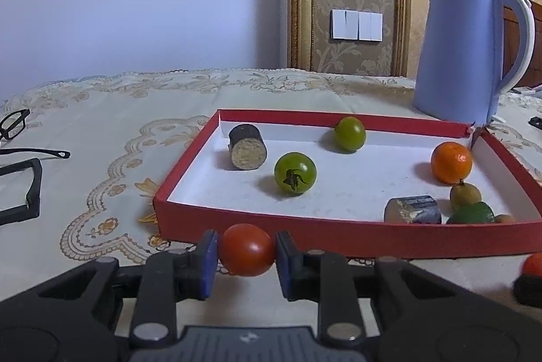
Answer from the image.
Q1. If the blue kettle swapped spots with whatever lies at the centre of the frame, would the blue kettle head right or left?
A1. left

Q2. Setting something down next to the dark cut cylinder @ (x=246, y=147) but not between the dark cut cylinder @ (x=246, y=147) and the blue kettle, which side of the dark cut cylinder @ (x=246, y=147) should it go, right or left?
A2. left

Q3. Looking from the bottom of the picture upward, is the dark cut cylinder @ (x=246, y=147) seen later than the blue kettle?
A3. no

Q4. Using the usual image convention with the origin at the top-left corner, which has a smaller row index: the blue kettle or the small orange round fruit @ (x=452, y=161)?
A4. the blue kettle

Q5. In a horizontally mirrored copy of this shot, the dark cut cylinder @ (x=246, y=147) sits on which side of the small orange round fruit @ (x=452, y=161), left or right?
A5. right

